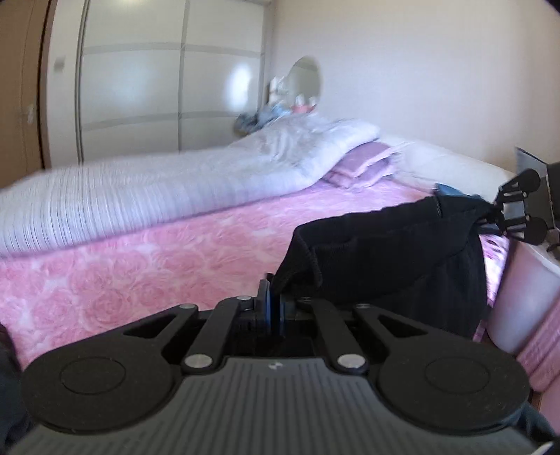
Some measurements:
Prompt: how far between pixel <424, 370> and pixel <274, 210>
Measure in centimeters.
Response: 83.4 centimeters

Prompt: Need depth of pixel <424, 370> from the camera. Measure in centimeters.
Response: 5.0 centimeters

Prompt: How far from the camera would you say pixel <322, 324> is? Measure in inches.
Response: 3.2 inches

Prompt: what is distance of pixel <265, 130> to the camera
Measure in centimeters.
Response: 140.5 centimeters

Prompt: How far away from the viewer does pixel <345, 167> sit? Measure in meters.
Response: 1.117 meters

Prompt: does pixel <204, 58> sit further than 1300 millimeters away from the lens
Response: Yes

